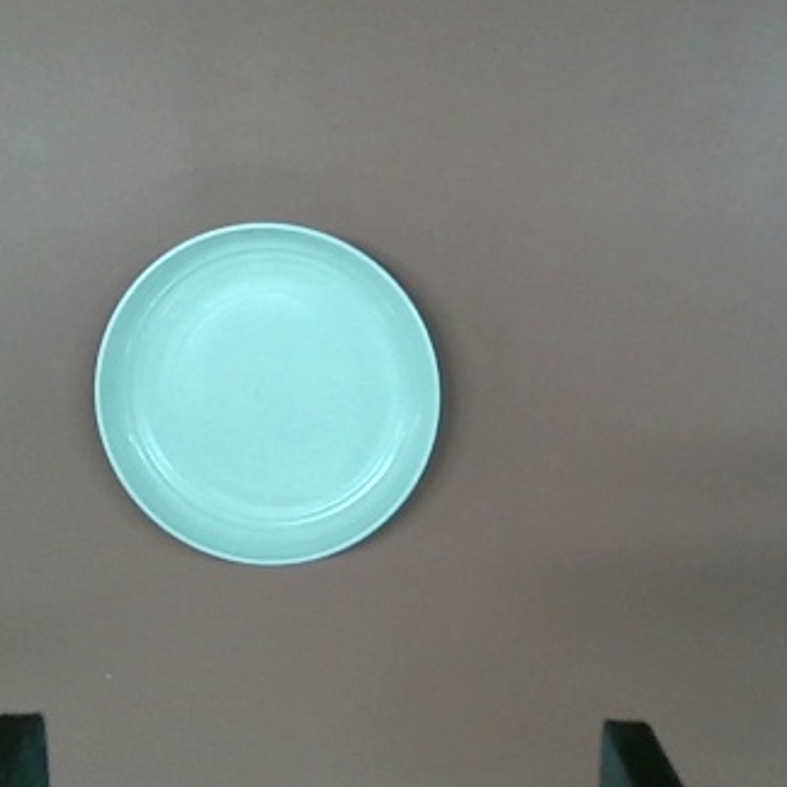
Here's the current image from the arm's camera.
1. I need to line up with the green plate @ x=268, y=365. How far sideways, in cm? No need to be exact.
6 centimetres left, more or less.
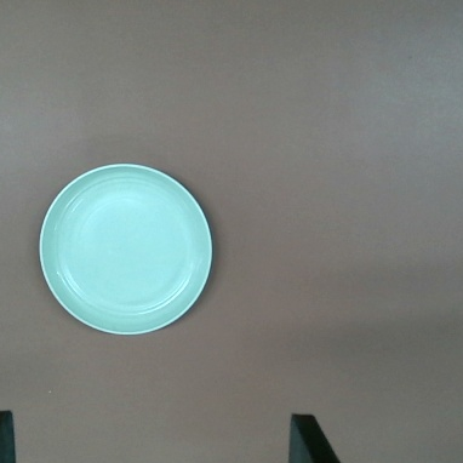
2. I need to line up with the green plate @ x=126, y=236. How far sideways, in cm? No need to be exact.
6 centimetres left, more or less.
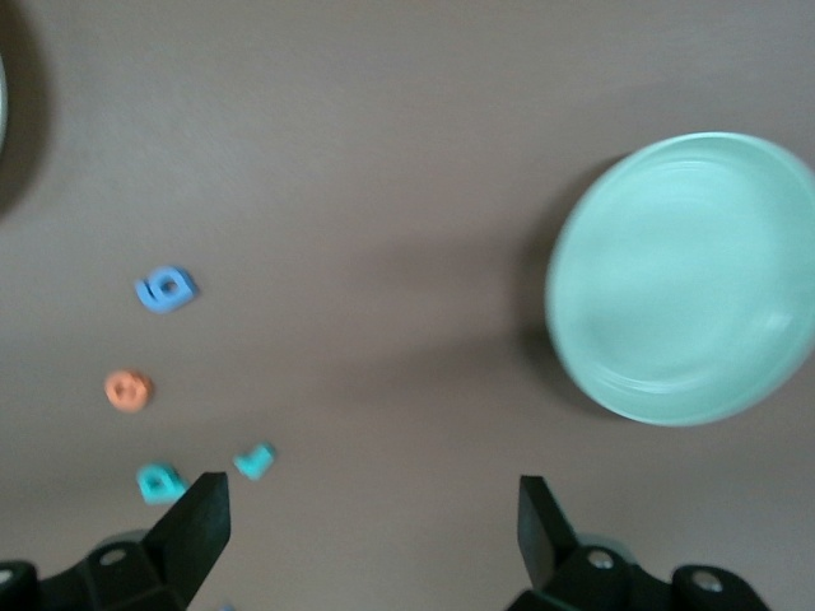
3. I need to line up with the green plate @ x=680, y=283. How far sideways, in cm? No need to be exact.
20 centimetres right, more or less.
